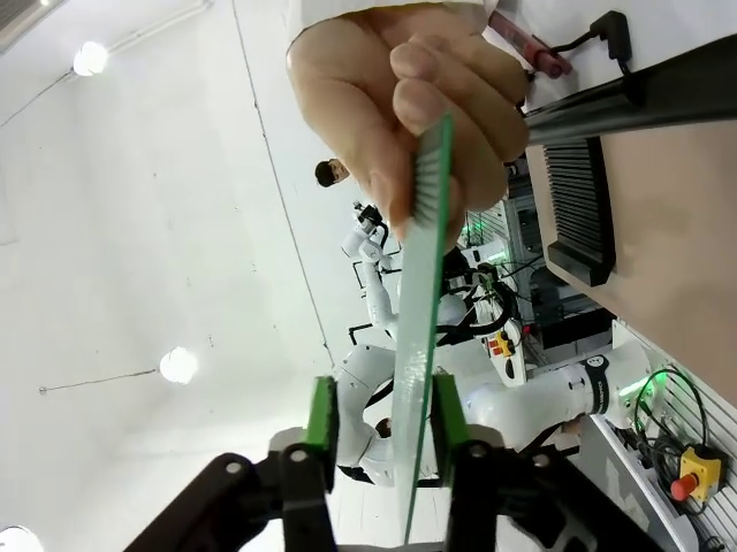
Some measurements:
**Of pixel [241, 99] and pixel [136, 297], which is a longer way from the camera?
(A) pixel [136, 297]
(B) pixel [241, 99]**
(A) pixel [136, 297]

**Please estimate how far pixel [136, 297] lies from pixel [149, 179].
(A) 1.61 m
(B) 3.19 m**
(A) 1.61 m

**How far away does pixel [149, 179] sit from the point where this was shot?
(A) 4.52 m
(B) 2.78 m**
(A) 4.52 m

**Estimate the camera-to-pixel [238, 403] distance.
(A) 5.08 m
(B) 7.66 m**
(A) 5.08 m

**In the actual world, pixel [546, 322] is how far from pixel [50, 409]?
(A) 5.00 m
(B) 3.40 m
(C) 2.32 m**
(A) 5.00 m

